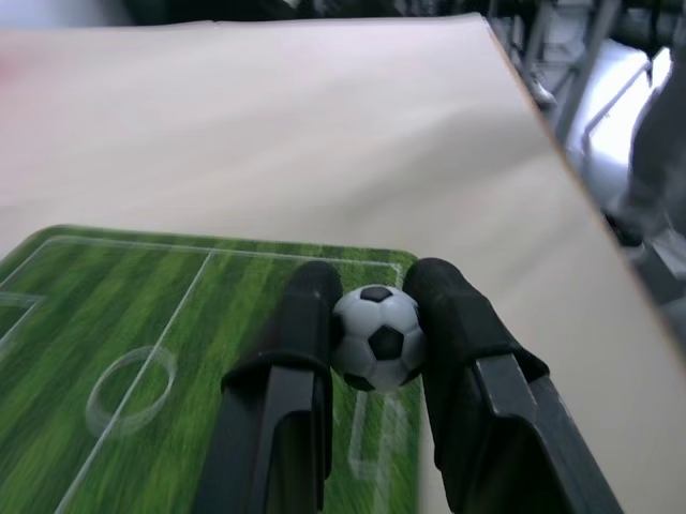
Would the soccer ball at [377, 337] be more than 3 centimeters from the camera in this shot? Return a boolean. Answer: True
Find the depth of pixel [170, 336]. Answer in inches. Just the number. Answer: 7.8
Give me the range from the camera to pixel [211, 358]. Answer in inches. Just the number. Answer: 7.4
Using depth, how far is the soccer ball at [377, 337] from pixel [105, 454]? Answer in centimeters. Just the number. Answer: 13.6
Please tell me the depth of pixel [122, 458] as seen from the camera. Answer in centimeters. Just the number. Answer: 15.4
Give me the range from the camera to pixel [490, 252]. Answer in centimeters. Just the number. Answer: 23.1
